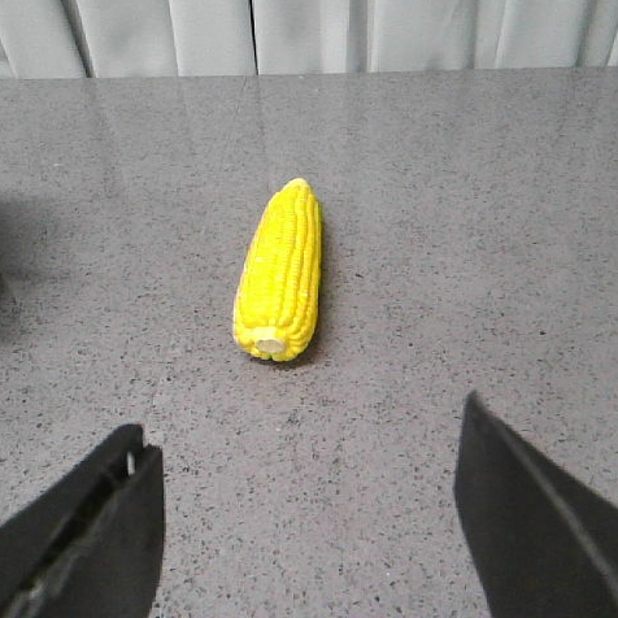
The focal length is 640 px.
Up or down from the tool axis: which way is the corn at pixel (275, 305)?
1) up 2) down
2)

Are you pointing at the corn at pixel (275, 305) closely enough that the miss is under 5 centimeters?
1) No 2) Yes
1)

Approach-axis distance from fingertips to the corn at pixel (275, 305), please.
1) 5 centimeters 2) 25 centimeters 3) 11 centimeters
2)

